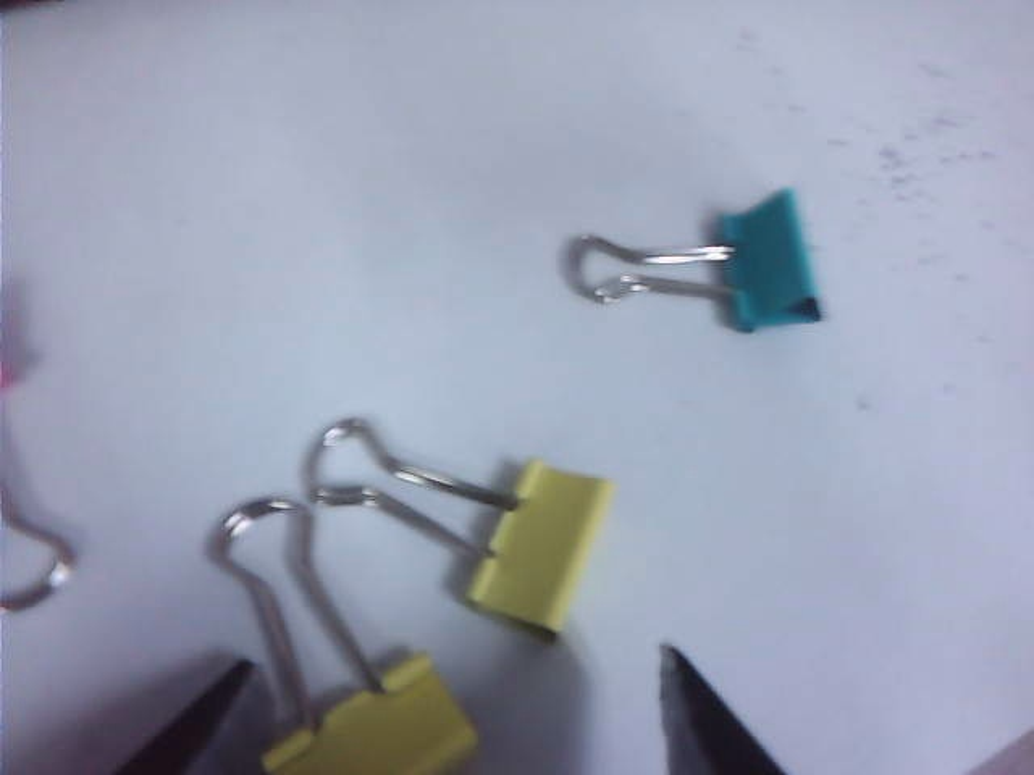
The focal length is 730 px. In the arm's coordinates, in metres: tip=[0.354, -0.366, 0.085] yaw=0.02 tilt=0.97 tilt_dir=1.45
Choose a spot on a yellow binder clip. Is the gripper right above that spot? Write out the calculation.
Yellow binder clip: pixel (399, 727)
Going straight down, the gripper lands at: (455, 684)
Error right in the picture ≈ -0.006 m
Error up in the picture ≈ -0.006 m
Picture right, in the arm's axes = (cos(yaw), sin(yaw)) = (cos(0.02), sin(0.02)) = (1.000, 0.020)
Picture up, in the arm's axes = (-sin(yaw), cos(yaw)) = (-0.020, 1.000)
Move = error right × picture right + error up × picture up = -0.006 × (1.000, 0.020) + (-0.006) × (-0.020, 1.000) = (-0.006, -0.006) m
New position = tip + move = (0.354, -0.366) + (-0.006, -0.006) = (0.348, -0.372) m
Distance to move = √((-0.006)² + (-0.006)²) = 0.008 m
Lined up (within 0.02 m)? 0.008 < 0.02, so yes
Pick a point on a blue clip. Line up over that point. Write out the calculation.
Blue clip: pixel (766, 289)
Going straight down, the gripper lands at: (455, 684)
Error right in the picture ≈ 0.050 m
Error up in the picture ≈ 0.066 m
Picture right, in the arm's axes = (cos(yaw), sin(yaw)) = (cos(0.02), sin(0.02)) = (1.000, 0.020)
Picture up, in the arm's axes = (-sin(yaw), cos(yaw)) = (-0.020, 1.000)
Move = error right × picture right + error up × picture up = 0.050 × (1.000, 0.020) + 0.066 × (-0.020, 1.000) = (0.049, 0.067) m
New position = tip + move = (0.354, -0.366) + (0.049, 0.067) = (0.403, -0.299) m
Distance to move = √(0.049² + 0.067²) = 0.083 m
Lined up before moving (within 0.02 m)? 0.083 ≥ 0.02, so no
